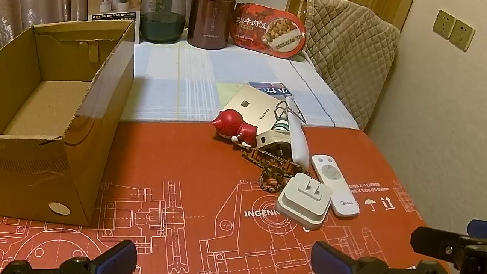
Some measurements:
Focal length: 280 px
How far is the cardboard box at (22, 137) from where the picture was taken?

0.191 metres.

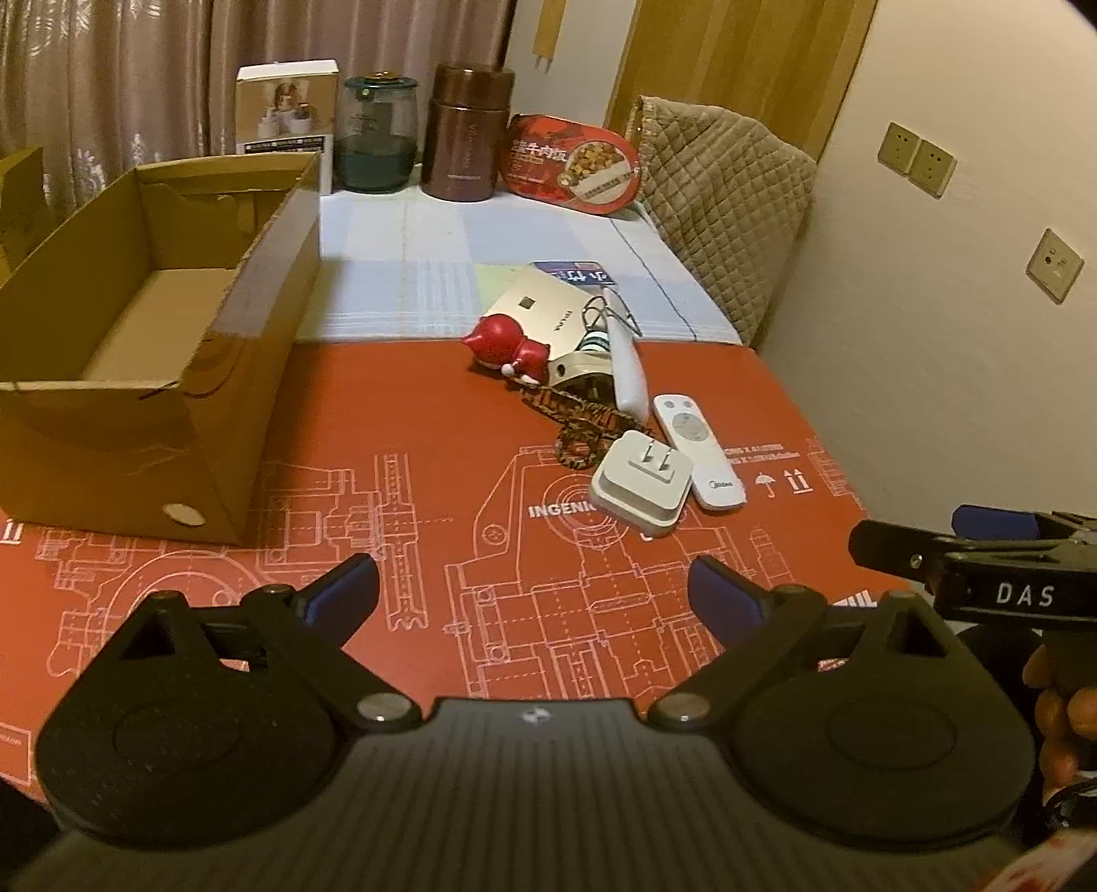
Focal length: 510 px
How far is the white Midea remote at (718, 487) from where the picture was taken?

0.361 metres.

